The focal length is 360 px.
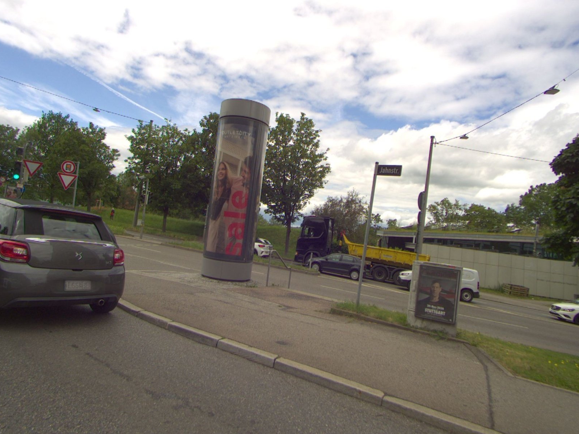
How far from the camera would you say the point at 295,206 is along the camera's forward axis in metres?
31.0

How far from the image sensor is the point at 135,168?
107 feet

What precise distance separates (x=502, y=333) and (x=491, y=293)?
18230 mm

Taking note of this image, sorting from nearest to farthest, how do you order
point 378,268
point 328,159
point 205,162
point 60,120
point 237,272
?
point 237,272
point 378,268
point 328,159
point 205,162
point 60,120

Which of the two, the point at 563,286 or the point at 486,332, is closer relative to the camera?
the point at 486,332

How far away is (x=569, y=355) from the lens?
35.8 ft

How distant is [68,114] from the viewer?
51.7 meters

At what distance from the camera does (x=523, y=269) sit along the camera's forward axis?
31.3 m

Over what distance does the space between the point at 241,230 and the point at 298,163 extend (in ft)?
69.6

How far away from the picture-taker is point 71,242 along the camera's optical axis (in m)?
4.12

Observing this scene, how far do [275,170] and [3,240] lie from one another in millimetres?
24944

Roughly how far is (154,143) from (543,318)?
3109 cm

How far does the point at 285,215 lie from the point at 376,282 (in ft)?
34.9

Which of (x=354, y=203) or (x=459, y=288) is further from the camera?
(x=354, y=203)

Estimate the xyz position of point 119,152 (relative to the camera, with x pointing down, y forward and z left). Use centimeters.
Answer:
(-663, 3771, 1815)

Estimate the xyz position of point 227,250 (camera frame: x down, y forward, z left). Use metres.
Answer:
(0.88, 9.59, 1.69)

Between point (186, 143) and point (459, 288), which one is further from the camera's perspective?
point (186, 143)

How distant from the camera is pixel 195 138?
35.7 meters

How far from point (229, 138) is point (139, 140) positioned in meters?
27.2

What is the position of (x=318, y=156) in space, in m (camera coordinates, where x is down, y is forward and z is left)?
(-4.46, 27.57, -2.23)

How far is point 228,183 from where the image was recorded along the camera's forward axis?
9654mm

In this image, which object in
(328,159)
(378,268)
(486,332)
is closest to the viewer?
(486,332)

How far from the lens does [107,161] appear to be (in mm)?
37935
